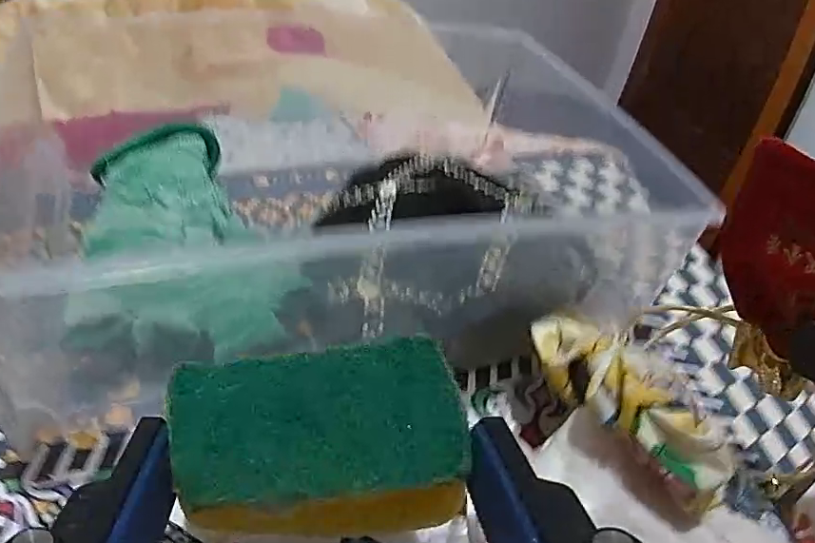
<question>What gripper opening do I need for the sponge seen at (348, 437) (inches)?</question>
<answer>about 1.5 inches</answer>
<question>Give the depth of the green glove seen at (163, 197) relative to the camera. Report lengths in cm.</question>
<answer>about 20.3 centimeters</answer>
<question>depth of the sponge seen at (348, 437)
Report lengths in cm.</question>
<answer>about 11.2 centimeters</answer>
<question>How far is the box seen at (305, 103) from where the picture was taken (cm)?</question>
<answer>about 28.0 centimeters</answer>
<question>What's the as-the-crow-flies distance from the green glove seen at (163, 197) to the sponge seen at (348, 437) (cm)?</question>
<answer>about 12.6 centimeters</answer>
